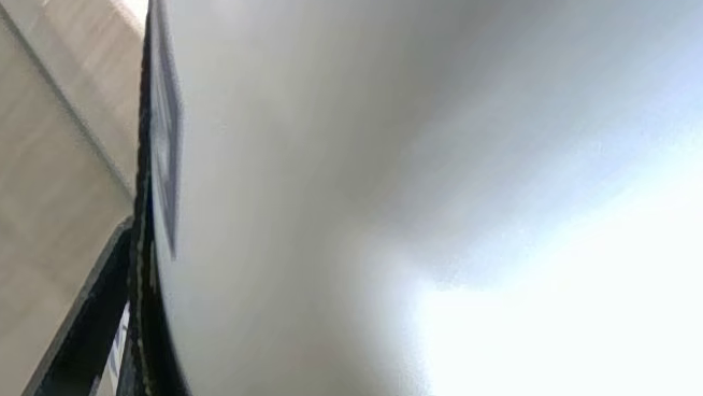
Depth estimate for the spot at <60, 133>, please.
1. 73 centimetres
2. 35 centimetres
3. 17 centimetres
1
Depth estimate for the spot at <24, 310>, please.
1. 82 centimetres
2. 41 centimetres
1
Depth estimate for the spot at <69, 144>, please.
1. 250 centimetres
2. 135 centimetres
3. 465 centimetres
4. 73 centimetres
4
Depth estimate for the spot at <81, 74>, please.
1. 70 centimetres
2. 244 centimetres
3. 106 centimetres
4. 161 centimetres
1
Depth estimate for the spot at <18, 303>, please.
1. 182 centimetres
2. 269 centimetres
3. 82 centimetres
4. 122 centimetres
3
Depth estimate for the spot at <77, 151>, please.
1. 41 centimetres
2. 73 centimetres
2
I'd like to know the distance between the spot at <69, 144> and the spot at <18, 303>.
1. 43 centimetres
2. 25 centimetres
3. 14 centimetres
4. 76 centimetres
2
